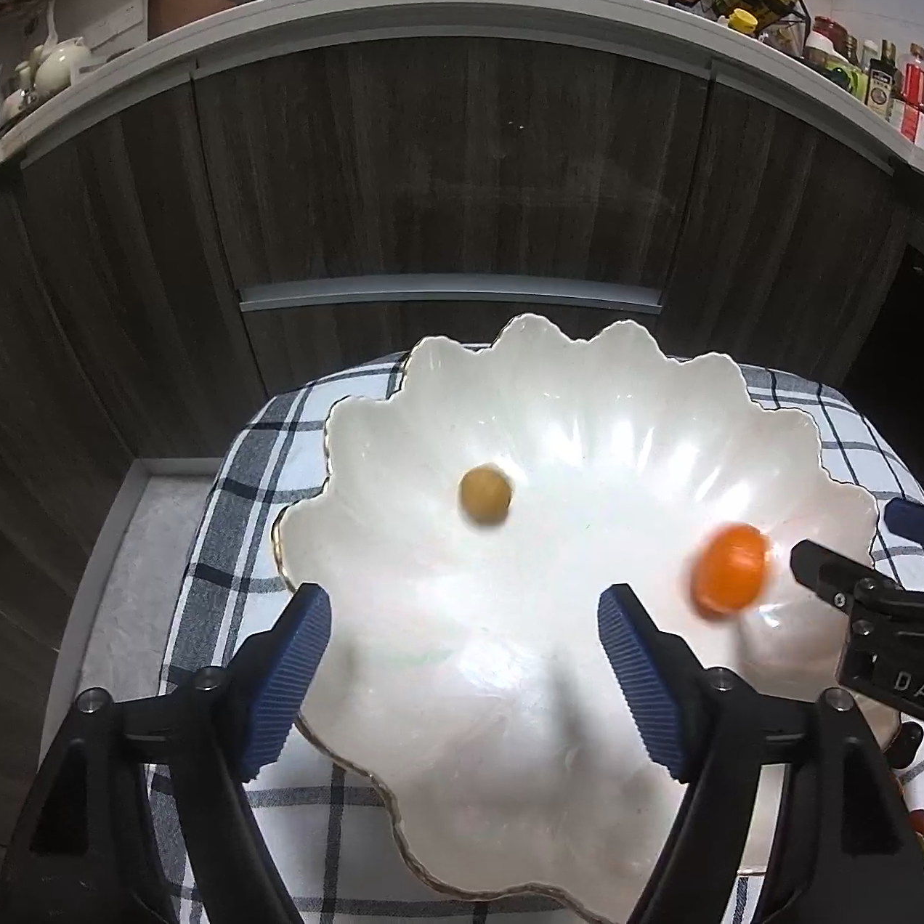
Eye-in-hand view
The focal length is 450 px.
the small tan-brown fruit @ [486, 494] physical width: 0.027 m.
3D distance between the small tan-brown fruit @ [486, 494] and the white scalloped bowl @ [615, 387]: 0.104 m.
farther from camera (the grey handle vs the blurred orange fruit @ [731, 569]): The grey handle.
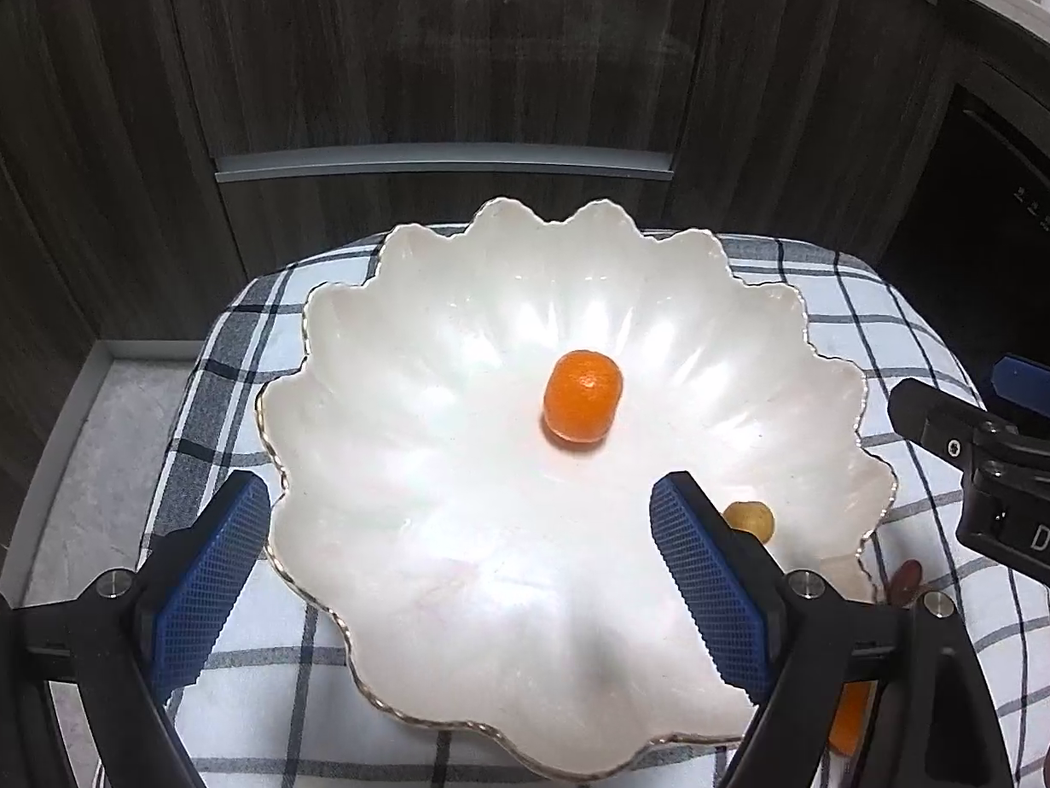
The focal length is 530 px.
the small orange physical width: 0.036 m.
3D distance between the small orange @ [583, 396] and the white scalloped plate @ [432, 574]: 0.104 m.
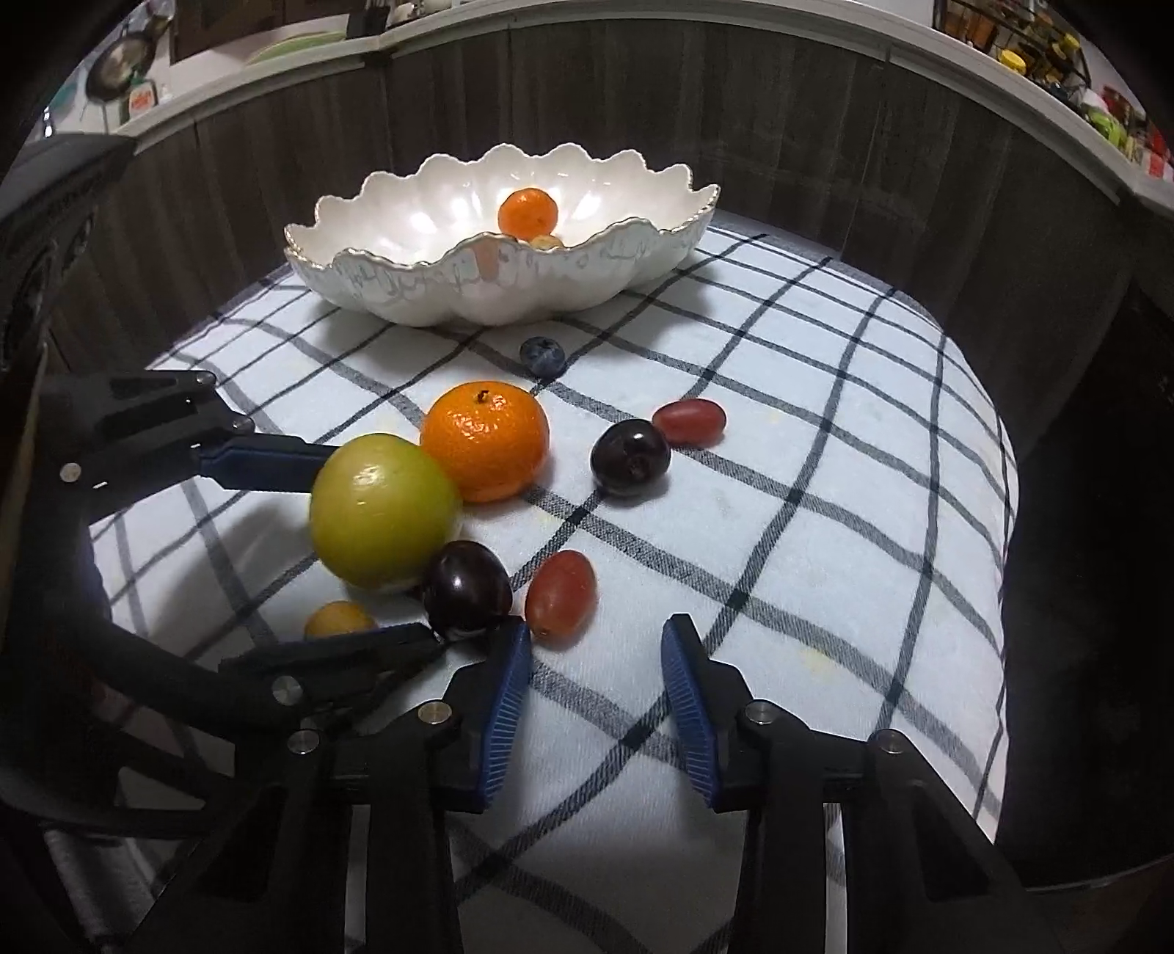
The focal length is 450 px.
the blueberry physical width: 0.020 m.
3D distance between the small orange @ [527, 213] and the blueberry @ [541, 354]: 0.152 m.
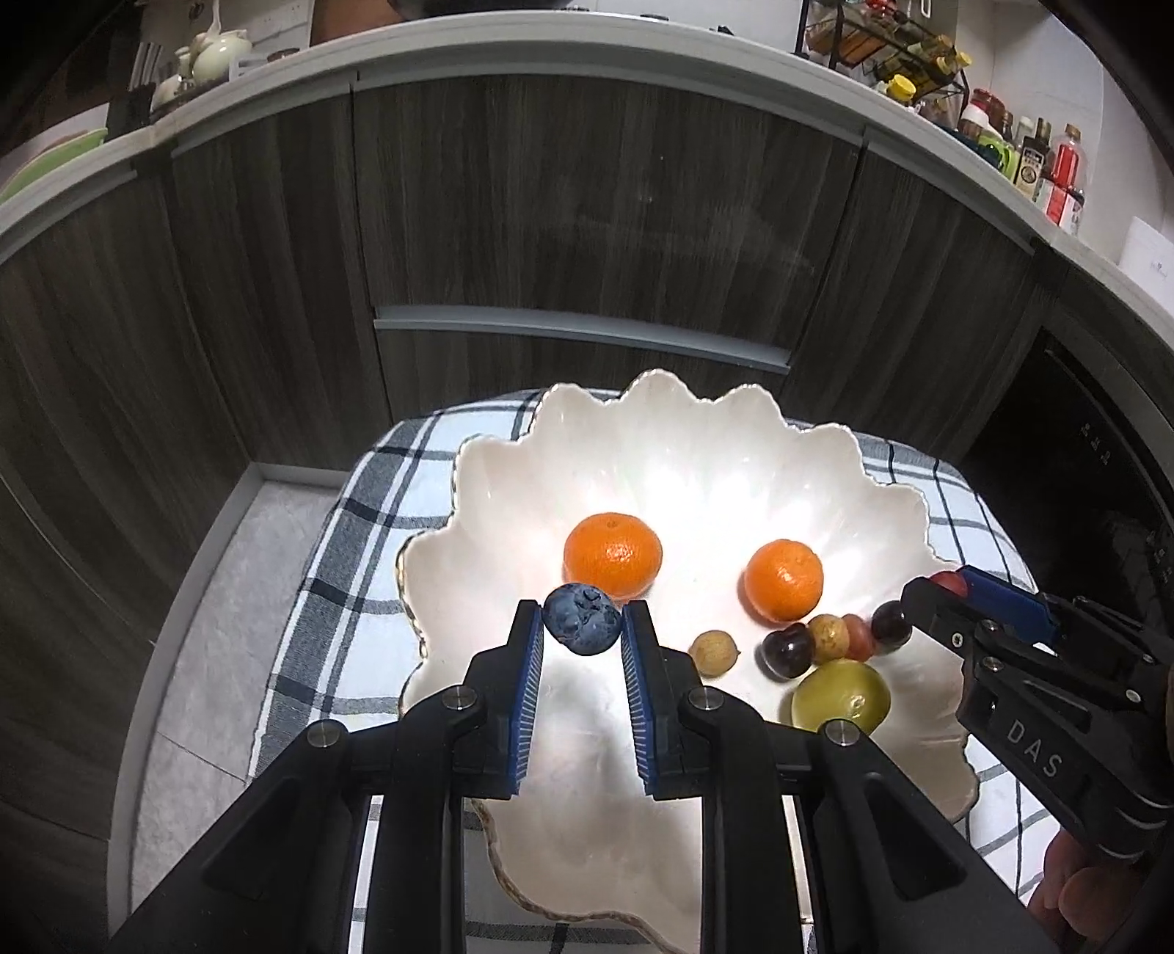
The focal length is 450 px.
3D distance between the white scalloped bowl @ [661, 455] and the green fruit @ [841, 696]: 0.164 m.
